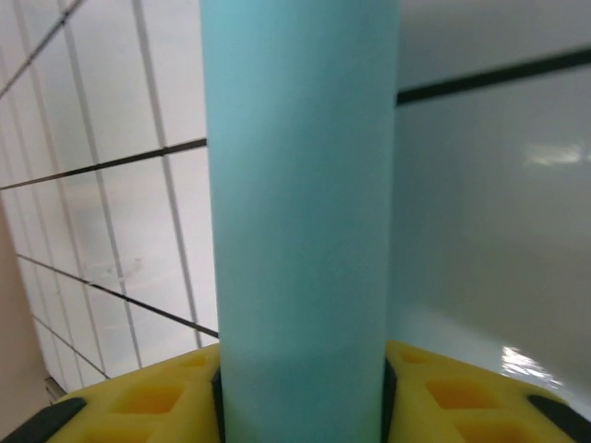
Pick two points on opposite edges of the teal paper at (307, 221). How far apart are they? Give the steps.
Actual span: about 2.8 cm
Endpoints: (213, 221), (390, 221)
Span in the image = 390 - 213 = 177 px
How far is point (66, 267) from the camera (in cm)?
37.4
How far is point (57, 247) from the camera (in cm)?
38.3
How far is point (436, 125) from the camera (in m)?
0.10
